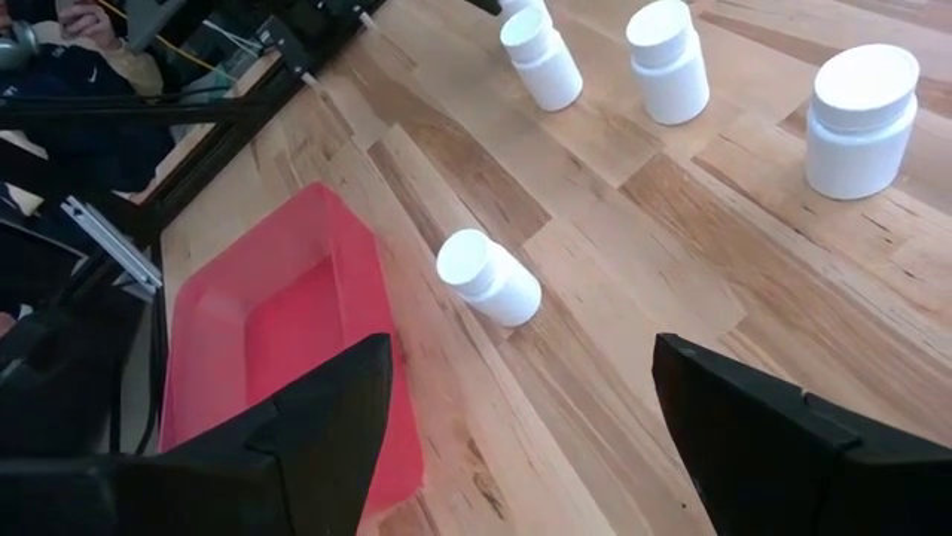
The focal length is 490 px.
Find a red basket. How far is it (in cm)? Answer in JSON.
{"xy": [283, 302], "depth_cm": 46.2}
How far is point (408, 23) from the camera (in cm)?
57.0
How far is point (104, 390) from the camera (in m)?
2.248
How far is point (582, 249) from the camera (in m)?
0.323
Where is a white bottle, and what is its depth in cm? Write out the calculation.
Position in the image: (491, 280)
Opposite edges: (467, 303), (510, 255)
Apparent size = sqrt((510 - 467)^2 + (303 - 255)^2) = 64 px
Physical size: about 3.8 cm
Depth = focal length * physical size / apparent size = 490 * 3.8 / 64 = 29.1 cm
